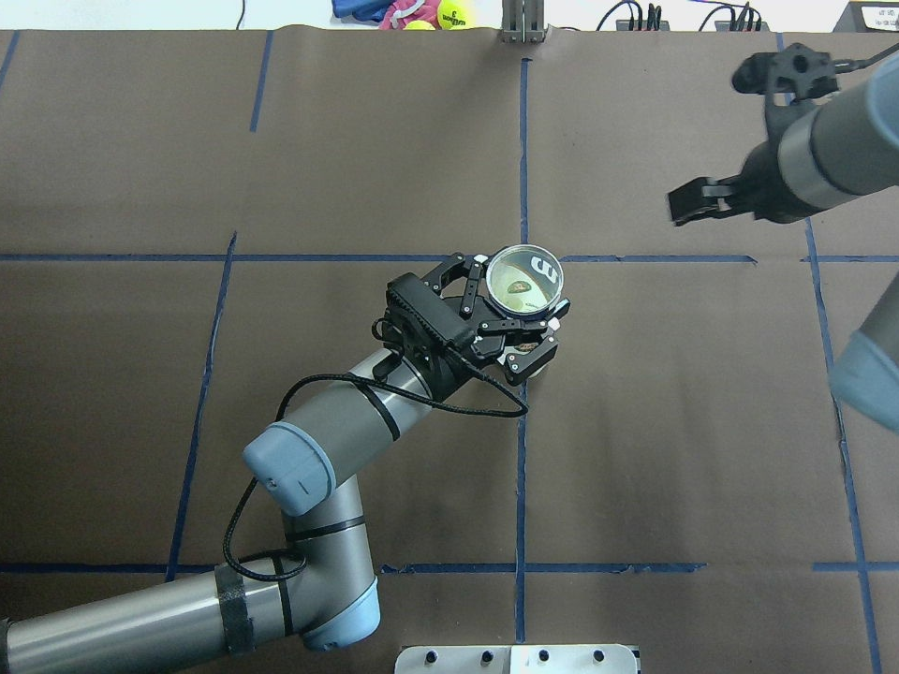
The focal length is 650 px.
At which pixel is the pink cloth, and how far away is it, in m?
(429, 12), 1.148 m
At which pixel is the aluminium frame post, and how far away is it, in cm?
(523, 22), 99.4 cm
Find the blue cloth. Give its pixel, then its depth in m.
(375, 9), 1.175 m
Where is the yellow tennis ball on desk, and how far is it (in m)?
(452, 14), 1.119 m
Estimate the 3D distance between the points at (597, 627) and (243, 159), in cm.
79.0
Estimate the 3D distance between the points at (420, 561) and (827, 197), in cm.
57.3
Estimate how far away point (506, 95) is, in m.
0.991
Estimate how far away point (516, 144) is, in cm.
96.6
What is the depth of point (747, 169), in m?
0.565
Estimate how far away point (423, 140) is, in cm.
96.6
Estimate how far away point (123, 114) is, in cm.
97.6
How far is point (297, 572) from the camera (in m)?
0.597
